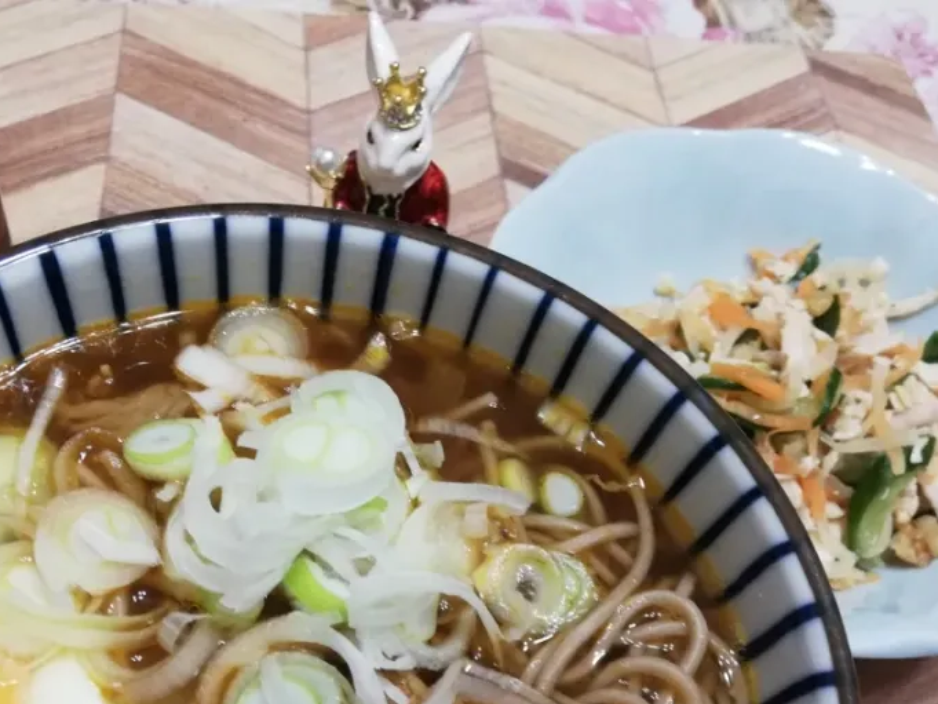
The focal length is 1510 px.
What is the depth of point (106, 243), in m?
0.248
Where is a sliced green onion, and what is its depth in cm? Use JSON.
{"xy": [303, 699], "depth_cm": 22.9}
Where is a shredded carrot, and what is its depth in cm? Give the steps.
Position in the image: (749, 379)
Edge pixels: (711, 364), (785, 394)
Span in pixels = sqrt((785 - 711)^2 + (394 - 364)^2) = 80 px
True span ≈ 1.7 cm
Depth = focal length * true span / span in pixels = 1510 * 1.7 / 80 = 32.1 cm
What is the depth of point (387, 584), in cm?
23.1
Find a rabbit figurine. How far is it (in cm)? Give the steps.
Position in the image: (395, 138)
Edge pixels: (379, 215), (456, 39)
Span in pixels = sqrt((456 - 379)^2 + (215 - 39)^2) = 192 px
True span ≈ 3.6 cm
Depth = focal length * true span / span in pixels = 1510 * 3.6 / 192 = 28.3 cm
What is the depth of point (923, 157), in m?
0.390
